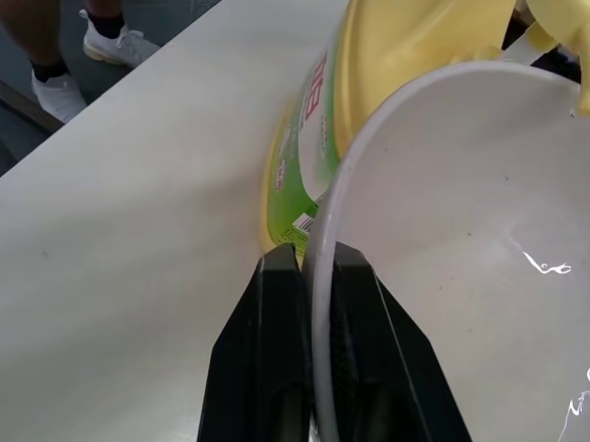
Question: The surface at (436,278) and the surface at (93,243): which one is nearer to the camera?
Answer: The surface at (436,278).

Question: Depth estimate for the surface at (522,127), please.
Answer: 12.2 cm.

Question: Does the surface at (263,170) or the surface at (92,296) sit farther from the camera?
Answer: The surface at (263,170).

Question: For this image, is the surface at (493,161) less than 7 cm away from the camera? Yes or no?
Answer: No.

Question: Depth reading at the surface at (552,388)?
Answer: 13.7 cm.

